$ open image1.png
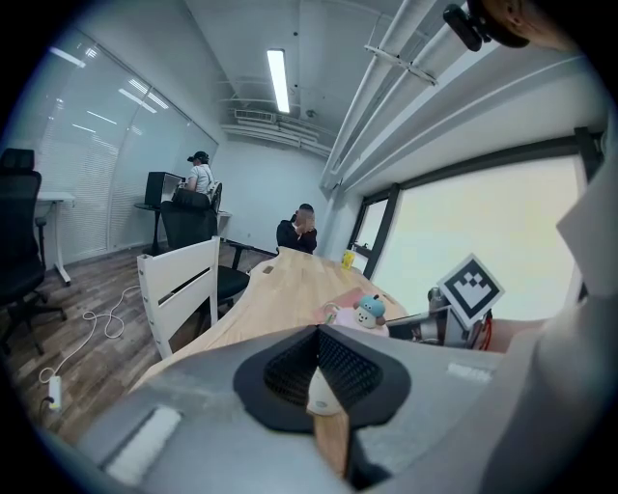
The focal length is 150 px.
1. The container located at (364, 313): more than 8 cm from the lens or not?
Yes
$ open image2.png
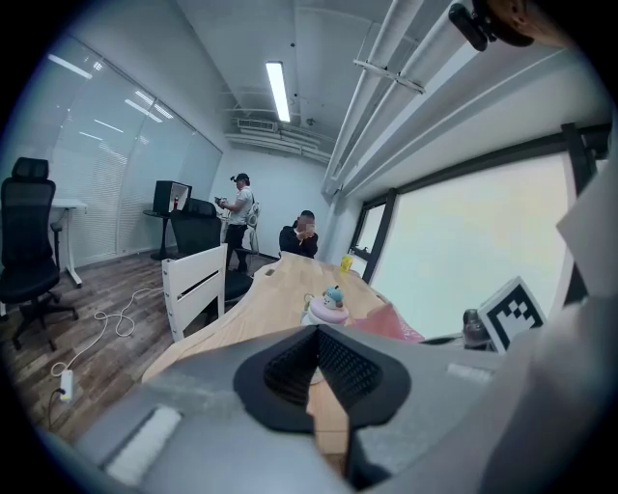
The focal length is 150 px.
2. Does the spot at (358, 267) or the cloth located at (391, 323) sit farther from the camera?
spot at (358, 267)
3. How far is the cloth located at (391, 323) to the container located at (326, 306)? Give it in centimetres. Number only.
10
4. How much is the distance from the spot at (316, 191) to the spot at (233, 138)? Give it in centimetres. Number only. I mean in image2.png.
251
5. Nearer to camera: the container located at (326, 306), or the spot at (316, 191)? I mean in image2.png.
container located at (326, 306)
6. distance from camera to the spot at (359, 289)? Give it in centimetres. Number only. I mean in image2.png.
88
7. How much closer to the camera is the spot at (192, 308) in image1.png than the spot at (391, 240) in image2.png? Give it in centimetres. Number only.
110
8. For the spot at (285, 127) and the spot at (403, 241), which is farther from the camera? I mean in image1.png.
spot at (285, 127)
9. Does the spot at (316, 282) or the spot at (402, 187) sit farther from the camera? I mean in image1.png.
spot at (402, 187)
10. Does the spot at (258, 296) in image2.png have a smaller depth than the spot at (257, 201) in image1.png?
Yes
